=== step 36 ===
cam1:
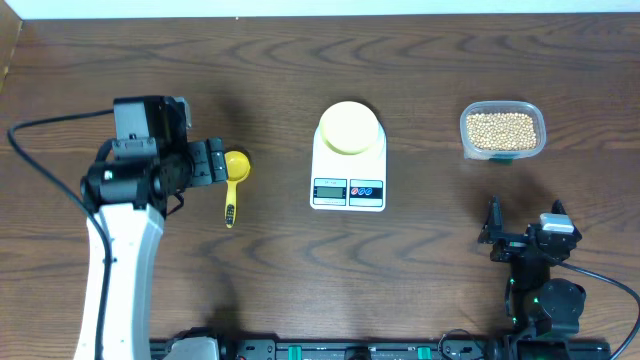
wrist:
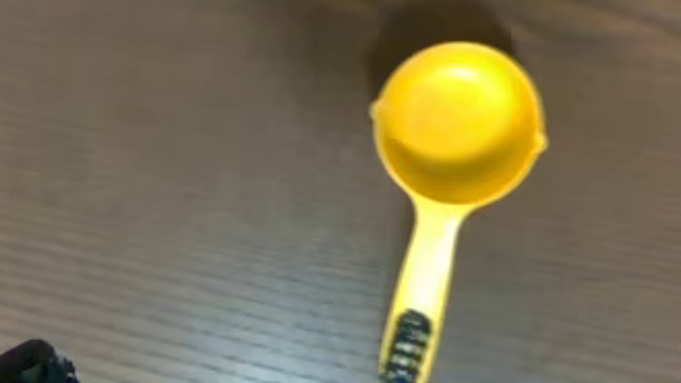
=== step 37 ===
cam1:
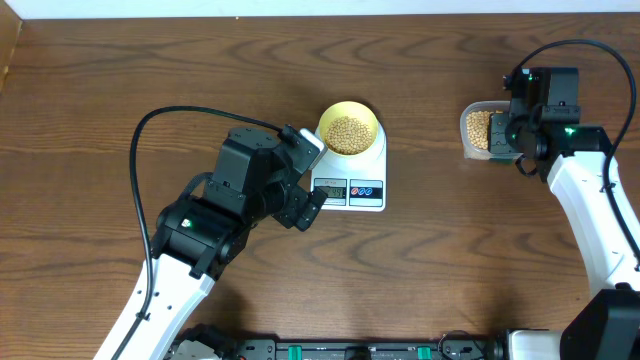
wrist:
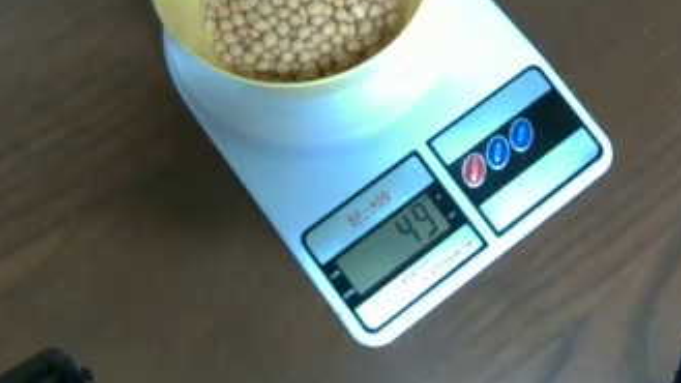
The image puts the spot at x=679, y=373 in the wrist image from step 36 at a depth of 11.3 in.
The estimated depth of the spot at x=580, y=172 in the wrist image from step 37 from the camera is 12.3 in.
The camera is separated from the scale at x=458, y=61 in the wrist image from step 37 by 12.7 in.
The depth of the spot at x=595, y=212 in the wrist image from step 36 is 11.3 in.
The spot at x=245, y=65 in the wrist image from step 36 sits 11.4 in from the camera.
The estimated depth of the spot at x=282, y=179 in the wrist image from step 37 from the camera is 12.3 in.
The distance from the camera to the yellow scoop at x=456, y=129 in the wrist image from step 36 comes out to 11.1 in.
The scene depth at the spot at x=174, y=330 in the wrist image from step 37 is 12.8 in.
